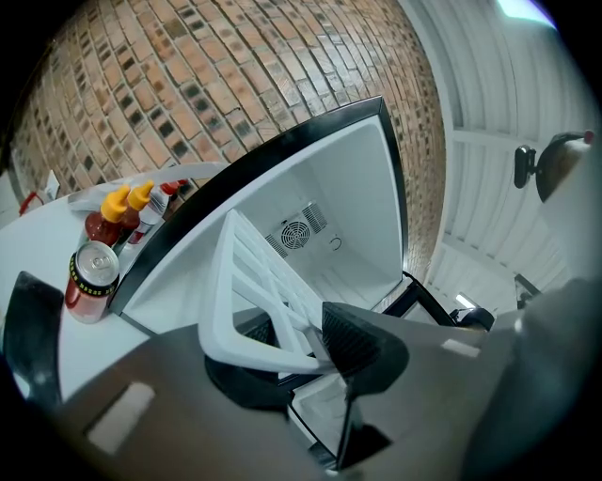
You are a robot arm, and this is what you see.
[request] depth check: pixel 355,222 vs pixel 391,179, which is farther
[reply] pixel 355,222
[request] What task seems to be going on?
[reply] A white slatted rack is being put into or taken out of a small box-shaped cooler.
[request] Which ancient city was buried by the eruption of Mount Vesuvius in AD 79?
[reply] The Roman city of Pompeii was buried by that eruption.
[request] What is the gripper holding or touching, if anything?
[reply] A white slatted rack
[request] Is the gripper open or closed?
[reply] The gripper looks closed on the thing between its fingers.
